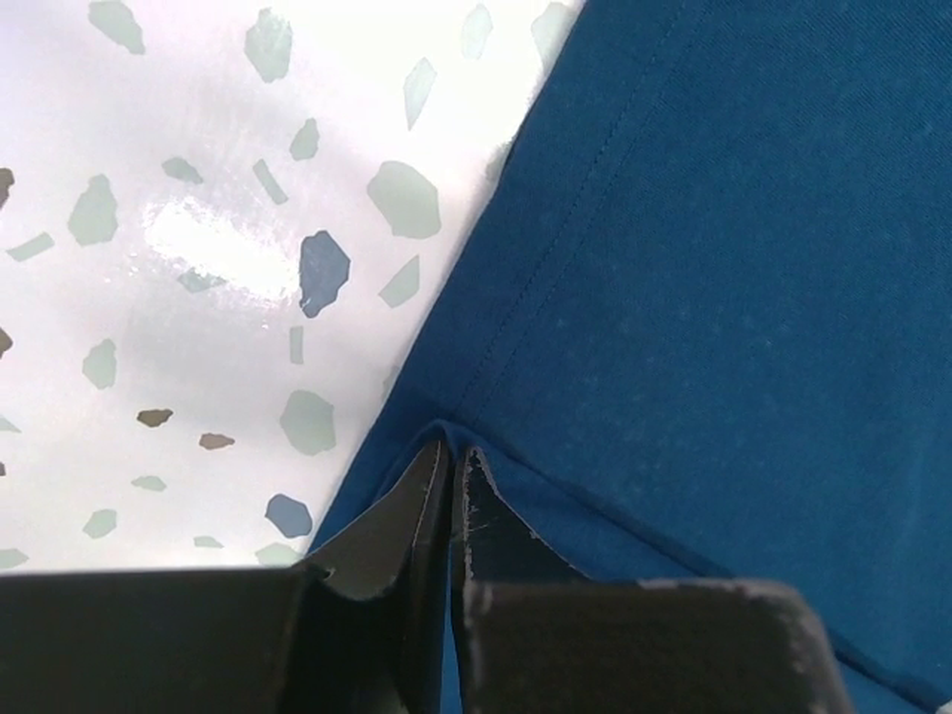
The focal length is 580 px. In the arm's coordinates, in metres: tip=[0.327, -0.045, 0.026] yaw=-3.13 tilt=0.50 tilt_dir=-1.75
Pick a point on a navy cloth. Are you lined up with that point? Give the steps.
Navy cloth: at (714, 268)
Where the gripper would land: (450, 433)
Gap right in the image ≈ 0.072 m
Gap up in the image ≈ 0.044 m
Image right, in the arm's axes = (cos(yaw), sin(yaw)) = (cos(-3.13), sin(-3.13)) = (-1.000, -0.012)
Image up, in the arm's axes = (-sin(yaw), cos(yaw)) = (0.012, -1.000)
Move = gap right × image right + gap up × image up = 0.072 × (-1.000, -0.012) + 0.044 × (0.012, -1.000) = (-0.071, -0.045) m
Goal = tip + move = (0.327, -0.045) + (-0.071, -0.045) = (0.256, -0.090) m
Length of the move = √((-0.071)² + (-0.045)²) = 0.084 m
Lined up (within 0.02 m)? 0.084 ≥ 0.02, so no
